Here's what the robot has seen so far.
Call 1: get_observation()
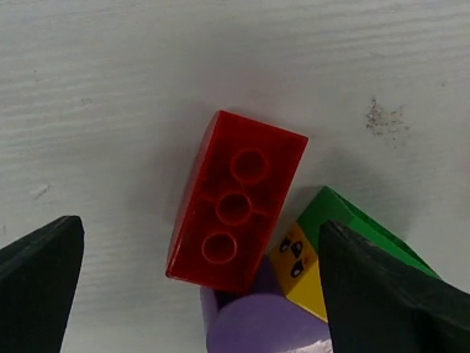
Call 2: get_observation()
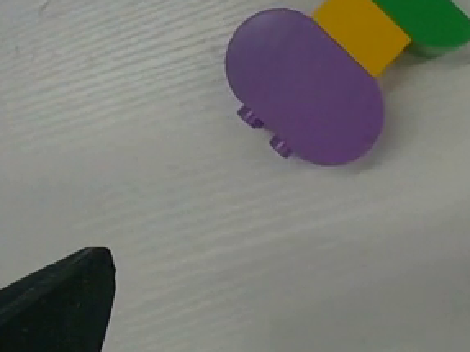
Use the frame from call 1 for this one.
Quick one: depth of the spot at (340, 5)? About 172 mm.
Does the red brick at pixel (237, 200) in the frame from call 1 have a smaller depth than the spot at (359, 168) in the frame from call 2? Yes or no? Yes.
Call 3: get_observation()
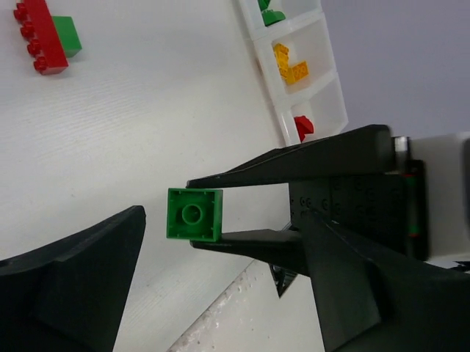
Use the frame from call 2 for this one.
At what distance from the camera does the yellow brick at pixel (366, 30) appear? About 221 mm.
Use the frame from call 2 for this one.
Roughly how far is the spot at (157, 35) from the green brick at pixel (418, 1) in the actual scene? About 104 mm.
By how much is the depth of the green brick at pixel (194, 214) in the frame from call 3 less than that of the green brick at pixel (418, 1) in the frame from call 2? 32 mm.
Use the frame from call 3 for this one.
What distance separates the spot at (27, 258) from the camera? About 81 mm.
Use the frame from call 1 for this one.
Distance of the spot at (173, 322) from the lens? About 205 mm.
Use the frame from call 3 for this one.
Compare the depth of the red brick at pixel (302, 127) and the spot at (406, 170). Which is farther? The red brick at pixel (302, 127).
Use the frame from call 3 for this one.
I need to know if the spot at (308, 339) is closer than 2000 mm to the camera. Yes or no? Yes.
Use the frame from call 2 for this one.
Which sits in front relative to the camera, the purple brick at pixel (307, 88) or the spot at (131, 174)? The purple brick at pixel (307, 88).
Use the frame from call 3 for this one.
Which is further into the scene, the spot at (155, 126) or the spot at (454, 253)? The spot at (155, 126).
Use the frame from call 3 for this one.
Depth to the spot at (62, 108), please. About 308 mm.
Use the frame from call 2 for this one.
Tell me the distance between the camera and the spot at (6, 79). About 272 mm.
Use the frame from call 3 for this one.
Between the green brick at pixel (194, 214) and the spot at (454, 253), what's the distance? About 139 mm.
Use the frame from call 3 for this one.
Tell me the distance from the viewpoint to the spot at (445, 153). About 131 mm.
